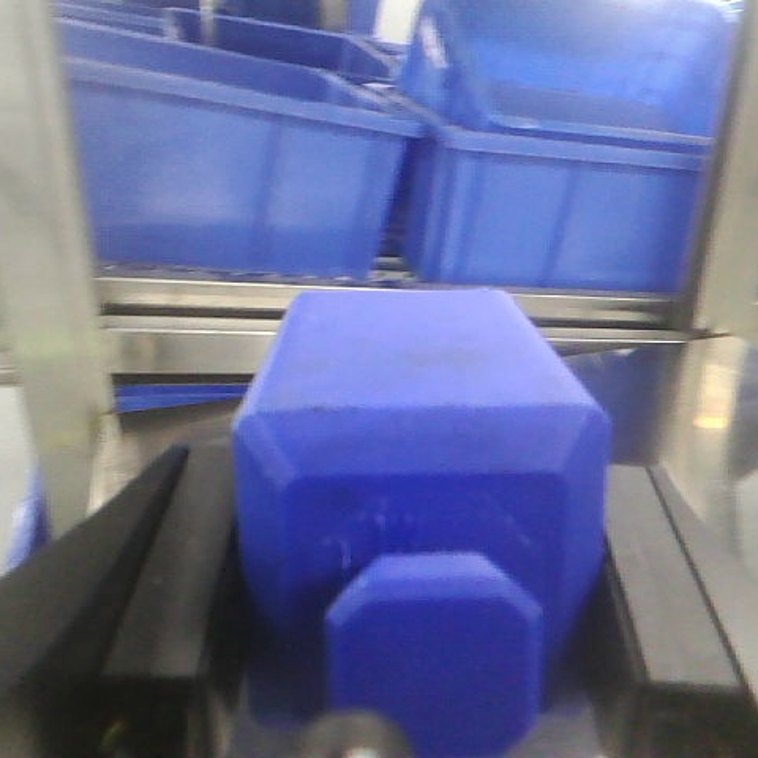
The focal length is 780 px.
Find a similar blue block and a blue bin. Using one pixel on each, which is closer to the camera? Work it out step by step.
Similar blue block: pixel (435, 635), depth ~ 7.6 cm
Blue bin: pixel (354, 59), depth ~ 129.6 cm
Comparison: 7.6 < 129.6
Closer to the camera: similar blue block
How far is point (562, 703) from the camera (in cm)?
9.5
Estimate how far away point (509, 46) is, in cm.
99.6
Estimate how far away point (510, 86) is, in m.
1.010
